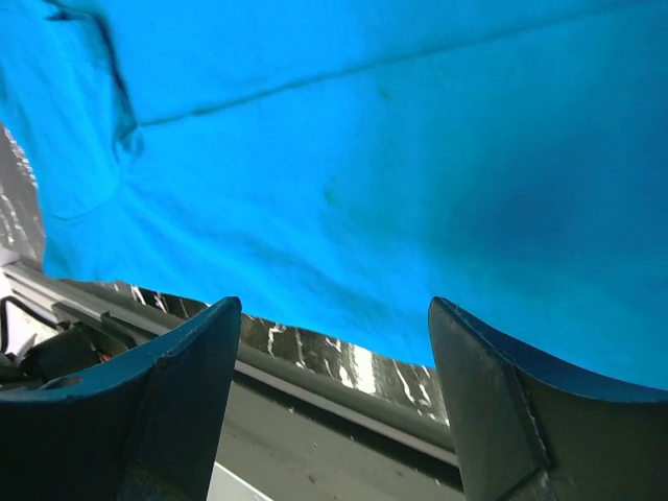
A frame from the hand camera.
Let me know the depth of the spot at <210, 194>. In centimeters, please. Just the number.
24.2
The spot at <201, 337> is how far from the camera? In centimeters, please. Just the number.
10.8
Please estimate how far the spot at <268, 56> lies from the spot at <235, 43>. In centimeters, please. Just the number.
2.1
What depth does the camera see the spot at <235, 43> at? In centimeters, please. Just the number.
18.7
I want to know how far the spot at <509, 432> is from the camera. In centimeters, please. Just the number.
8.2
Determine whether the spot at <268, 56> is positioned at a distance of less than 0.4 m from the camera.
yes
